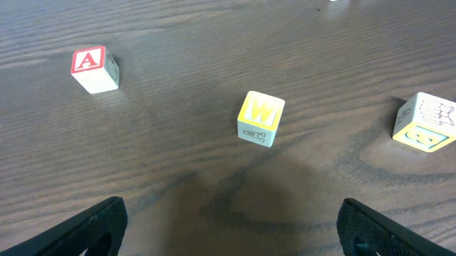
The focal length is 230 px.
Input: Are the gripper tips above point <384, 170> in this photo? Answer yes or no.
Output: No.
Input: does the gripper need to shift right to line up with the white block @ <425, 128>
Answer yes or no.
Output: Yes.
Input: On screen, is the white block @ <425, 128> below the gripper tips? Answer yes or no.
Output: No.
